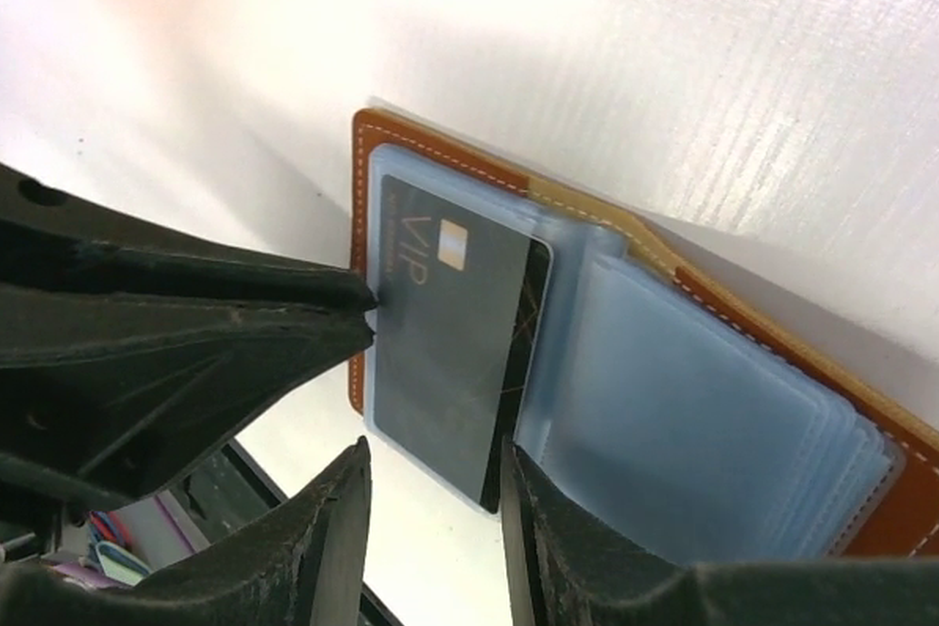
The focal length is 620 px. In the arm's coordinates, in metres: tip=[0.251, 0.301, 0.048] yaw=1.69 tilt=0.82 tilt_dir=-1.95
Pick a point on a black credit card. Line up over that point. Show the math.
Black credit card: pixel (461, 277)
Where the gripper would land: (494, 420)
Gap right in the image ≈ -0.011 m
Gap up in the image ≈ 0.038 m
Image right, in the arm's axes = (cos(yaw), sin(yaw)) = (cos(1.69), sin(1.69)) = (-0.119, 0.993)
Image up, in the arm's axes = (-sin(yaw), cos(yaw)) = (-0.993, -0.119)
Move = gap right · image right + gap up · image up = -0.011 · (-0.119, 0.993) + 0.038 · (-0.993, -0.119) = (-0.036, -0.015) m
New position = tip + move = (0.251, 0.301) + (-0.036, -0.015) = (0.215, 0.286) m
Distance to move = √((-0.036)² + (-0.015)²) = 0.039 m
Lined up before moving (within 0.02 m)? 0.039 ≥ 0.02, so no
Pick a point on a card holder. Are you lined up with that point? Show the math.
Card holder: pixel (905, 518)
Where the gripper would land: (494, 420)
Gap right in the image ≈ 0.089 m
Gap up in the image ≈ 0.025 m (as if seen from straight overhead; perspective puts the point's pixel below the landing spot)
Image right, in the arm's axes = (cos(yaw), sin(yaw)) = (cos(1.69), sin(1.69)) = (-0.119, 0.993)
Image up, in the arm's axes = (-sin(yaw), cos(yaw)) = (-0.993, -0.119)
Move = gap right · image right + gap up · image up = 0.089 · (-0.119, 0.993) + 0.025 · (-0.993, -0.119) = (-0.035, 0.085) m
New position = tip + move = (0.251, 0.301) + (-0.035, 0.085) = (0.216, 0.386) m
Distance to move = √((-0.035)² + 0.085²) = 0.092 m
Lined up (within 0.02 m)? 0.092 ≥ 0.02, so no
